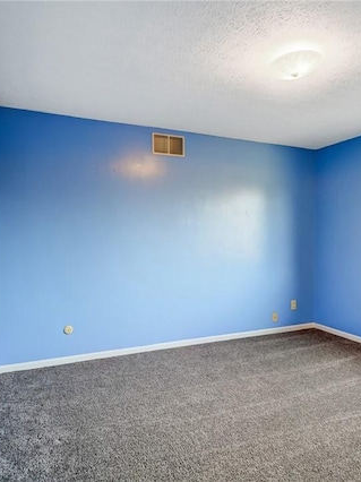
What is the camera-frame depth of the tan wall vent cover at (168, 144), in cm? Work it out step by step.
Edges: (151, 143), (184, 145)
Actual span across the line of sight ~ 36.5 cm
Span in the image = sqrt((184 - 151)**2 + (145 - 143)**2) = 33 px
Focal length ~ 330 px
Distance from the camera = focal length * actual span / span in the image = 330 * 36.5 / 33 = 365.0 cm
